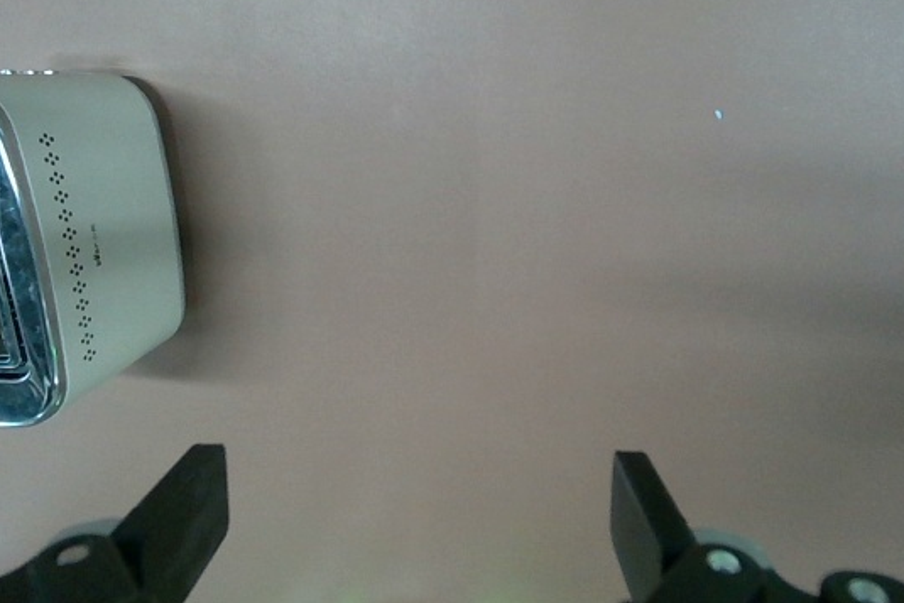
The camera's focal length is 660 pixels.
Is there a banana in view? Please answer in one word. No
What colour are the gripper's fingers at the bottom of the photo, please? Black
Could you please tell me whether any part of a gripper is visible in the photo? Yes, it is
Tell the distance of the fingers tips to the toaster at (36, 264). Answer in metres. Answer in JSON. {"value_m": 0.385}
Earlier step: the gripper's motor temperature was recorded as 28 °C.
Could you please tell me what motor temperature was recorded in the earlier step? 28 °C
